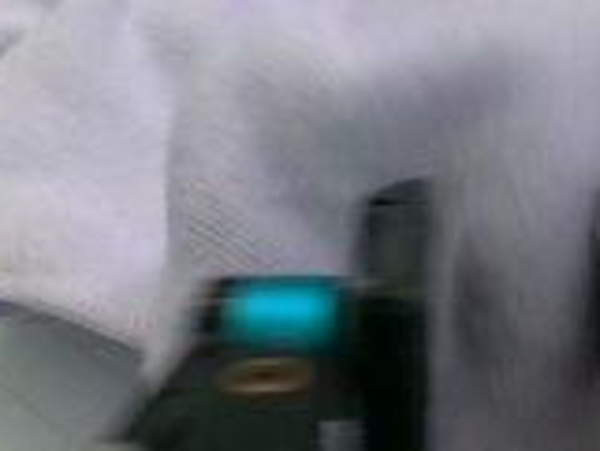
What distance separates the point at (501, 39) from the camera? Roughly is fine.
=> Roughly 12 cm.
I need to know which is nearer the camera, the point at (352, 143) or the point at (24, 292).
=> The nearer one is the point at (352, 143).
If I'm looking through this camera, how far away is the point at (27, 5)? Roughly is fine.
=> It's 33 cm away.
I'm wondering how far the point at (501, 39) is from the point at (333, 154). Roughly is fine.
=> roughly 3 cm
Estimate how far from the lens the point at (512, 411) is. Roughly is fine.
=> Its depth is about 10 cm.
